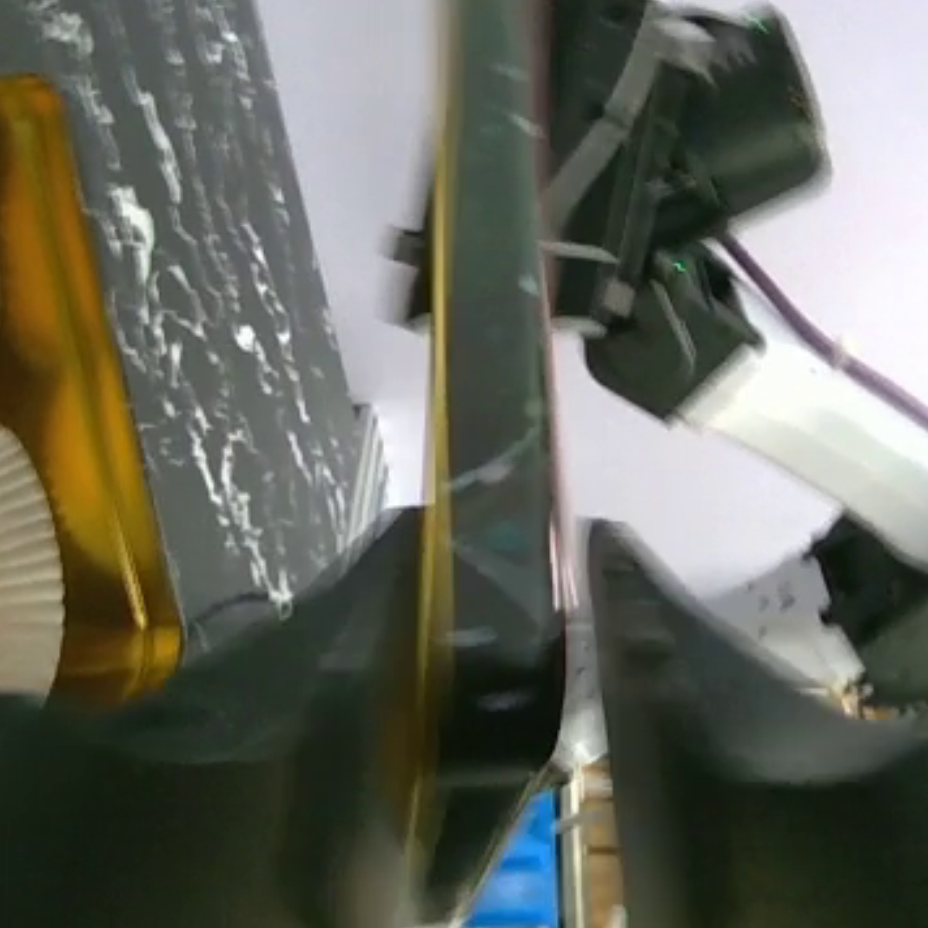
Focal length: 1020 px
Best lateral move for the gripper to clear the tin at (76,361): right.
Pushing the lid at (488,230) to the tin at (76,361) moves it, in depth from the camera, farther
If the robot picked up the lid at (488,230), it would carry it to the tin at (76,361) by moving it to the left in the frame.
